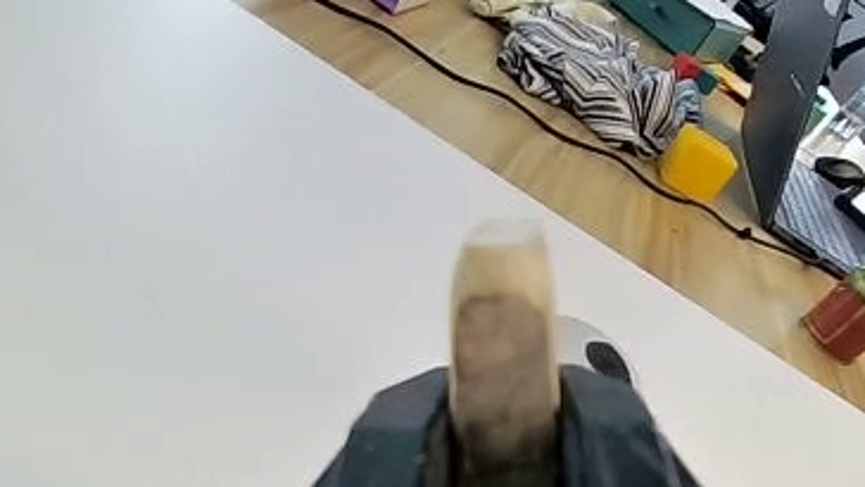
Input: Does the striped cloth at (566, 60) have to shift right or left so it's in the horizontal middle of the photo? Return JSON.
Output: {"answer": "left"}
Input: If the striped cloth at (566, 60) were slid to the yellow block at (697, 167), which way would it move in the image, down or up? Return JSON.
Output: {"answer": "down"}
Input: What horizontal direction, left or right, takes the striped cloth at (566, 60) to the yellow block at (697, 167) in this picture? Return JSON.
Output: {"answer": "right"}
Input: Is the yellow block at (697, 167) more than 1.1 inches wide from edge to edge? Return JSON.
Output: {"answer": true}
